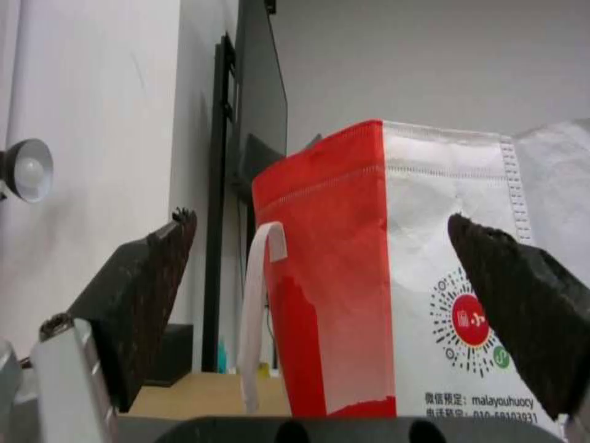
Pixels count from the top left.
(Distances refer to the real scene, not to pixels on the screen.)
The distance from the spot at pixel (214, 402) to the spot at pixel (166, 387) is fourteen centimetres.
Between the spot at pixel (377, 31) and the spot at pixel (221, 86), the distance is one hundred eighty-one centimetres.
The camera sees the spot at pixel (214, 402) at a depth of sixty-five centimetres.
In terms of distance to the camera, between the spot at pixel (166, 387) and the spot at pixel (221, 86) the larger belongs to the spot at pixel (221, 86).
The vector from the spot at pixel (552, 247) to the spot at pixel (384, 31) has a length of two hundred fifty-six centimetres.
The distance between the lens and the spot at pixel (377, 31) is two hundred thirty-eight centimetres.
